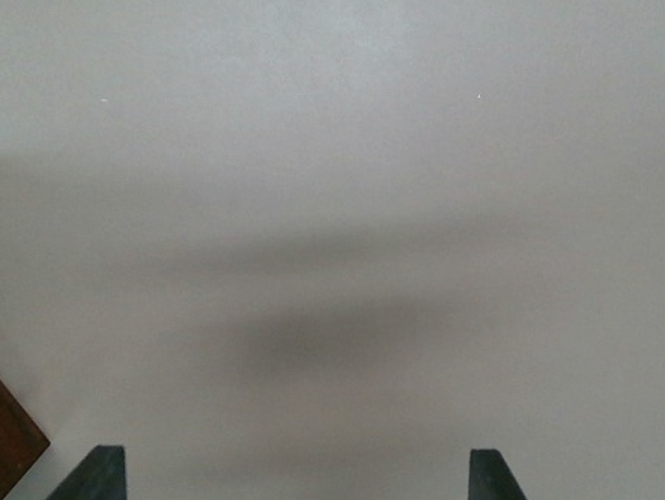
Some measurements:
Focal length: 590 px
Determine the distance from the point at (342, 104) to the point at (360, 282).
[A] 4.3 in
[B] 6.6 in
[B] 6.6 in
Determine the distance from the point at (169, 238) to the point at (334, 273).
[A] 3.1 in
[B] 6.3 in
[B] 6.3 in
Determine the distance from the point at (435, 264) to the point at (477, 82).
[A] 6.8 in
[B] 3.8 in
[A] 6.8 in
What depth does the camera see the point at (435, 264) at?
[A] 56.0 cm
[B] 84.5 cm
[A] 56.0 cm
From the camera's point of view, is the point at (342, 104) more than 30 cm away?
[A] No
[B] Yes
[B] Yes
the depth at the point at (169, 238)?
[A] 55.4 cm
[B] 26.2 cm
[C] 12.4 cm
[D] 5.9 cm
[A] 55.4 cm
